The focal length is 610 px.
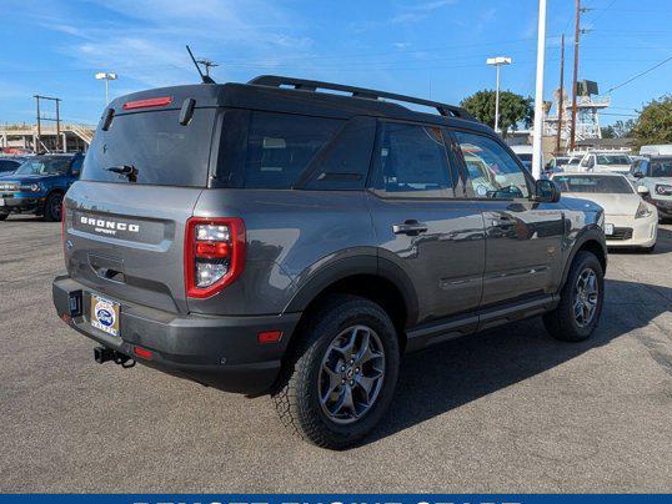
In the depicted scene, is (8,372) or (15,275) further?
(15,275)

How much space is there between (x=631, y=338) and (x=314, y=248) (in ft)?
12.4

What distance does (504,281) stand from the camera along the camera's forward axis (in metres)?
4.46

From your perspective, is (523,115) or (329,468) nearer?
(329,468)

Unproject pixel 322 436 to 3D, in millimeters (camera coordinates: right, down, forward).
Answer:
(-71, 990, 3309)

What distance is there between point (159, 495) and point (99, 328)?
3.31ft

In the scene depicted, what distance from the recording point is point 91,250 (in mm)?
3517

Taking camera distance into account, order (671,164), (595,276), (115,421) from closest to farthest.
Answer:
(115,421) → (595,276) → (671,164)

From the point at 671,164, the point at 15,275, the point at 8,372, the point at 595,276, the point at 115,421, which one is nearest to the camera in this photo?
the point at 115,421

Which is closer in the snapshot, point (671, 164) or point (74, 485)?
point (74, 485)

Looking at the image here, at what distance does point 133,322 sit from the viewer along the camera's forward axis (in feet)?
10.2

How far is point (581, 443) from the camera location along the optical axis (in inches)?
139

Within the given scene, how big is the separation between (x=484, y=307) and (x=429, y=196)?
3.23ft

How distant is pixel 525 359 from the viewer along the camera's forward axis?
16.4ft

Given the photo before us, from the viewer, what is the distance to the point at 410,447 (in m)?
3.45

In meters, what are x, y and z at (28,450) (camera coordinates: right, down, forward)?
(-1.66, 1.07, 3.29)

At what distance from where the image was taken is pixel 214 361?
2.94 m

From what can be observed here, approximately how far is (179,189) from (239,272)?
55 centimetres

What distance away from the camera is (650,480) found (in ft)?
10.3

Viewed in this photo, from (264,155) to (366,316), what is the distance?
1061mm

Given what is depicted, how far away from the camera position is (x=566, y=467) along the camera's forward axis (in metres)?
3.26

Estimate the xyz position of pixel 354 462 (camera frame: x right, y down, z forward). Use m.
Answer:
(0.10, 1.12, 3.29)

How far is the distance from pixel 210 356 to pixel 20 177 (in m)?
14.0
